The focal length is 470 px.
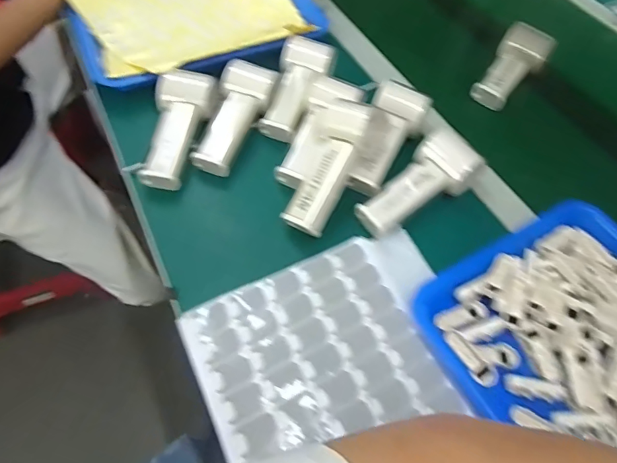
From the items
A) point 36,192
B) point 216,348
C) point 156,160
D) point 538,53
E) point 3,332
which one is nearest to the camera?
point 216,348

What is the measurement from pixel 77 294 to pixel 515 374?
1.084 metres

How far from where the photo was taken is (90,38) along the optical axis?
62.6 cm

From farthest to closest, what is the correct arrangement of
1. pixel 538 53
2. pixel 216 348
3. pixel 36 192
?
pixel 36 192, pixel 538 53, pixel 216 348

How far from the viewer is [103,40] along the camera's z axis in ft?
2.036

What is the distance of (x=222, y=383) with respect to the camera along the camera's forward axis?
16.55 inches

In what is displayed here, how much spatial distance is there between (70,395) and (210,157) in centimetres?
98.3

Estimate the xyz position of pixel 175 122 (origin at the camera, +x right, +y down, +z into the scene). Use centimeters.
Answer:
(-15.5, -13.0, 53.2)

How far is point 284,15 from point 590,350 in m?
0.562

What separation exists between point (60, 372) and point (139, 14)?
955 millimetres

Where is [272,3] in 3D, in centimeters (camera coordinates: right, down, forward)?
(-5.7, -35.3, 67.6)

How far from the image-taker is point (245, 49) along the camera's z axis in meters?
0.580

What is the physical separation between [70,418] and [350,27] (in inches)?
45.01

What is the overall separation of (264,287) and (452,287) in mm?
182

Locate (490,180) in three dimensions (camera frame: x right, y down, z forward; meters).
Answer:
(0.210, -0.062, 0.534)

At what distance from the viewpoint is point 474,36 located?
1055mm

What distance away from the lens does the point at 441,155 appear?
0.509 m

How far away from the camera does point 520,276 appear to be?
465 mm

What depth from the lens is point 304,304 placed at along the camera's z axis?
1.510ft

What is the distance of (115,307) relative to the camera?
1.229 meters

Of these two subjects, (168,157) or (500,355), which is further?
(168,157)

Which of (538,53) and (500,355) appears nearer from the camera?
(500,355)

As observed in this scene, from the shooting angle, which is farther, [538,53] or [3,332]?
[3,332]
